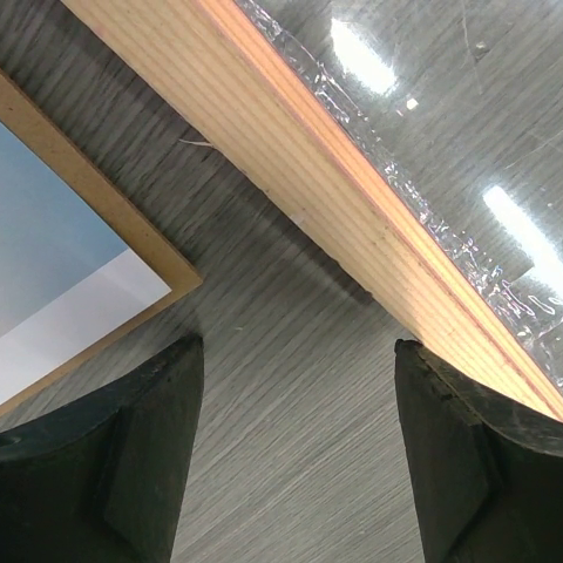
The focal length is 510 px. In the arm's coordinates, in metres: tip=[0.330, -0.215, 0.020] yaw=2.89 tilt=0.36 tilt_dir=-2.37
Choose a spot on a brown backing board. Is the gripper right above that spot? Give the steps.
Brown backing board: pixel (66, 161)
Where the gripper would land: (293, 333)
Error right in the picture: about -0.051 m
Error up in the picture: about 0.060 m
Picture right, in the arm's axes = (cos(yaw), sin(yaw)) = (cos(2.89), sin(2.89)) = (-0.969, 0.249)
Picture up, in the arm's axes = (-sin(yaw), cos(yaw)) = (-0.249, -0.969)
Move = error right * picture right + error up * picture up = -0.051 * (-0.969, 0.249) + 0.060 * (-0.249, -0.969) = (0.034, -0.071) m
Target = tip + move = (0.330, -0.215) + (0.034, -0.071) = (0.364, -0.286) m
Distance to move = sqrt(0.034^2 + (-0.071)^2) = 0.079 m
Lined up (within 0.02 m)? 0.079 >= 0.02, so no
